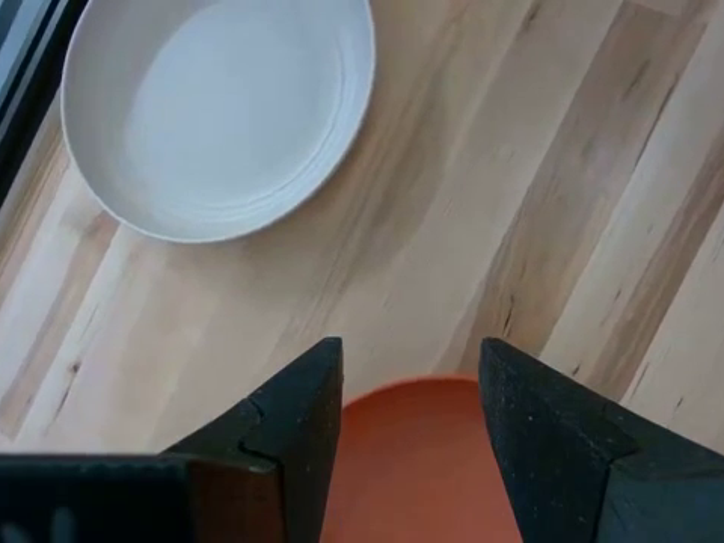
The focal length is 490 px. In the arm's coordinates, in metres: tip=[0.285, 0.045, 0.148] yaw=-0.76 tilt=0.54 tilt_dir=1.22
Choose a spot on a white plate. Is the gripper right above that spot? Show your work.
White plate: at (216, 85)
Spot straight below the gripper: (461, 351)
Error right in the picture ≈ -0.149 m
Error up in the picture ≈ 0.168 m
Picture right, in the arm's axes = (cos(yaw), sin(yaw)) = (cos(-0.76), sin(-0.76)) = (0.725, -0.689)
Picture up, in the arm's axes = (-sin(yaw), cos(yaw)) = (0.689, 0.725)
Move = error right × picture right + error up × picture up = -0.149 × (0.725, -0.689) + 0.168 × (0.689, 0.725) = (0.008, 0.224) m
Target = tip + move = (0.285, 0.045) + (0.008, 0.224) = (0.293, 0.269) m
Distance to move = √(0.008² + 0.224²) = 0.224 m
Lined up (within 0.02 m)? 0.224 ≥ 0.02, so no
